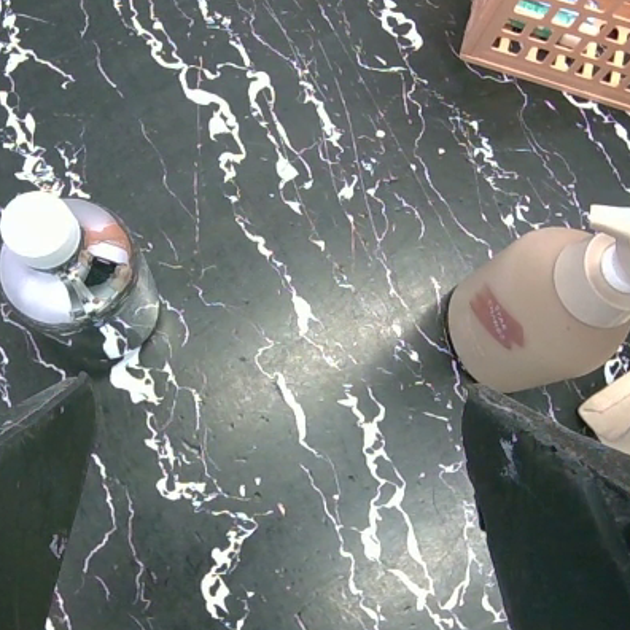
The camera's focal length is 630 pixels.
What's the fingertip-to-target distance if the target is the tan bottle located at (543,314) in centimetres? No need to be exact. 22 cm
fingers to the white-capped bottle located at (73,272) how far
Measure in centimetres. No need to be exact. 19 cm
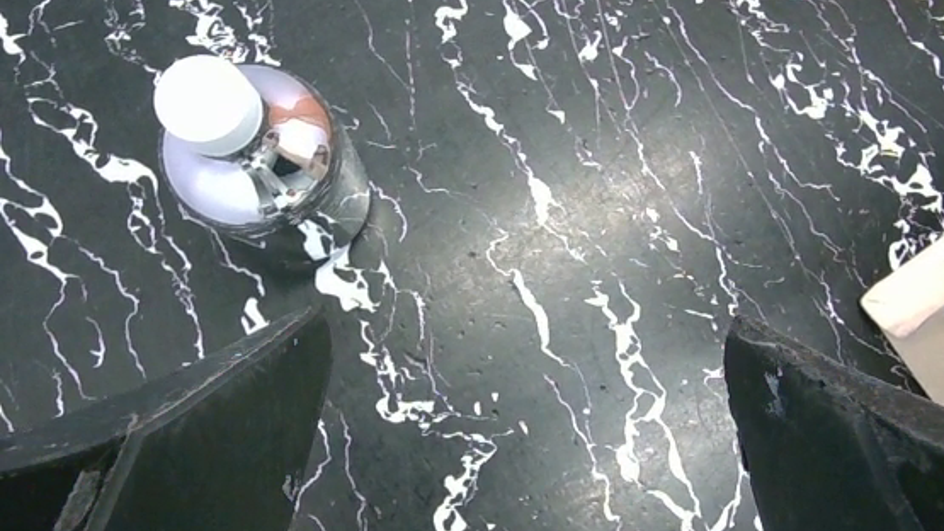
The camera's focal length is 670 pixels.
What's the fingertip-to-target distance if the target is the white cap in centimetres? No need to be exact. 14 cm
